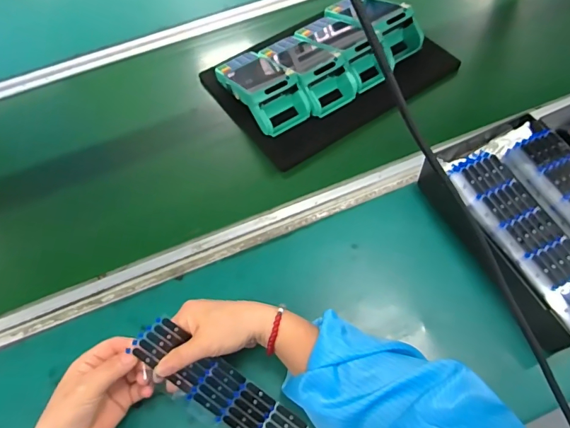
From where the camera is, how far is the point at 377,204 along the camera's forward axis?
1.768 ft

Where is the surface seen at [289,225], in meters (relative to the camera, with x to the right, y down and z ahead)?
(0.006, 0.015, 0.537)

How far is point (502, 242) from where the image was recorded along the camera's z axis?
439 millimetres

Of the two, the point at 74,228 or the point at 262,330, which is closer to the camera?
the point at 262,330

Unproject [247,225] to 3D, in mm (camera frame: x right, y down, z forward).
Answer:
(-50, 15, 544)

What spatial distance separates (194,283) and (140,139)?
25.1 cm

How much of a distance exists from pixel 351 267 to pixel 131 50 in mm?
551

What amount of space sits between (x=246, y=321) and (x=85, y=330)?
221 mm

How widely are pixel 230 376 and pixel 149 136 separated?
1.249 feet

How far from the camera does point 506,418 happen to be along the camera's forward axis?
32.3 cm

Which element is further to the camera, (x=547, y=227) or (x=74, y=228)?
(x=74, y=228)

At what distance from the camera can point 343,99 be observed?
63.2 centimetres

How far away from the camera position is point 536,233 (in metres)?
0.434

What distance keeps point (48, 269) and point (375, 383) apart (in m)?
0.492

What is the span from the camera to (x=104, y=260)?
0.622 m

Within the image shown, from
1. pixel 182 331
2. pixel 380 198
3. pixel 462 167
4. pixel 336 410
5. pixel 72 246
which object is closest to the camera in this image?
pixel 336 410

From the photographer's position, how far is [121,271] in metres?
0.523

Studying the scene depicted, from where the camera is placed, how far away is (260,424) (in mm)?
417

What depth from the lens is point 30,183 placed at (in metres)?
0.595

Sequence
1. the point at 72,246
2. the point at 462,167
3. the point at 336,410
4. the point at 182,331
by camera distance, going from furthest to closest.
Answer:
1. the point at 72,246
2. the point at 462,167
3. the point at 182,331
4. the point at 336,410

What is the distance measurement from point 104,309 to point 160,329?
5.44 inches

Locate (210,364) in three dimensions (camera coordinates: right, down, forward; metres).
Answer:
(-0.077, 0.155, 0.421)
